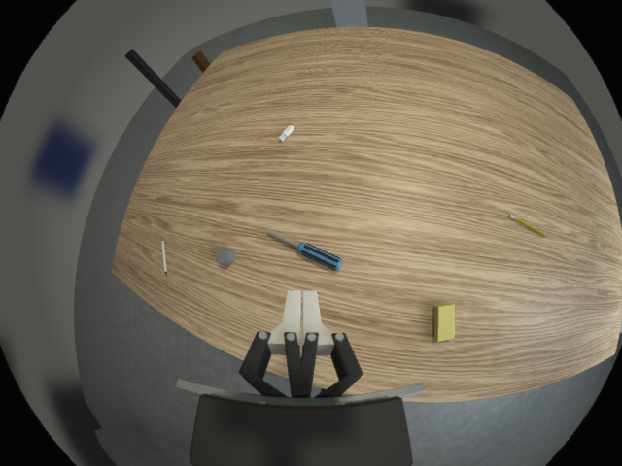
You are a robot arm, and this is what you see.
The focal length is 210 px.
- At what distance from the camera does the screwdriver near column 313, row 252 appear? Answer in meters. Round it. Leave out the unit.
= 0.32
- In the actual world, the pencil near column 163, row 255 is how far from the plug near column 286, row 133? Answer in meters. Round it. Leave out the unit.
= 0.42
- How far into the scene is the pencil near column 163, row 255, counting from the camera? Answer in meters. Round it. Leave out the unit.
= 0.42
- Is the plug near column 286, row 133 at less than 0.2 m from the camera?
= No.
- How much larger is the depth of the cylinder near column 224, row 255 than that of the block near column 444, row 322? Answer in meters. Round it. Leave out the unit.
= 0.11
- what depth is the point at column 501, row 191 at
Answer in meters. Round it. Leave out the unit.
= 0.29
